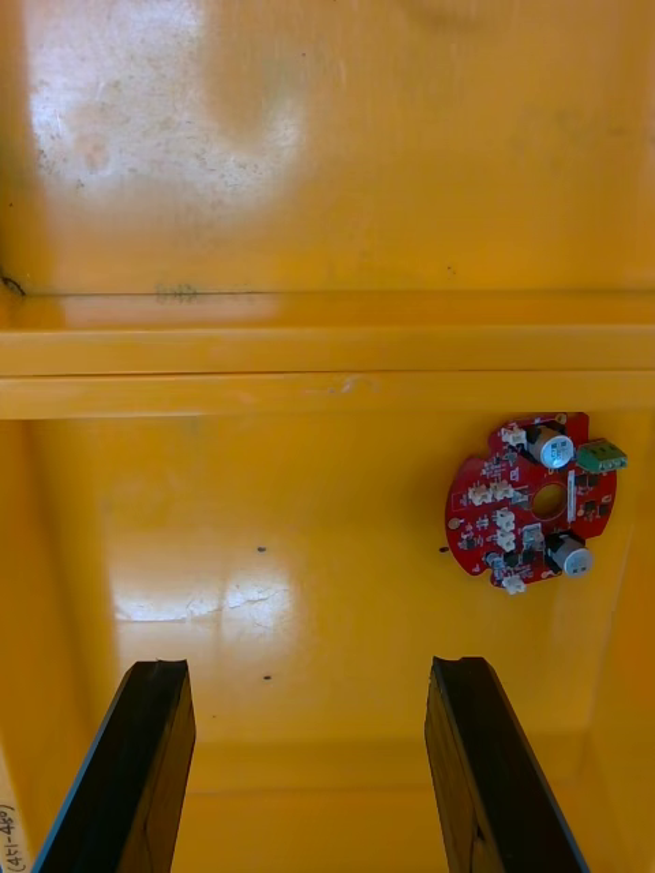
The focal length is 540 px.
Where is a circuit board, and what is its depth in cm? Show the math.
Position in the image: (497, 513)
Edge pixels: (460, 563), (574, 457)
Span in pixels = √((574 − 460)² + (563 − 457)²) = 156 px
Actual span ≈ 7.5 cm
Depth = focal length × actual span / span in pixels = 540 × 7.5 / 156 = 26.0 cm
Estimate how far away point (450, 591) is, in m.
0.288
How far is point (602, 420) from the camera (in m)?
0.258
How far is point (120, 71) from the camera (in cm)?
20.7
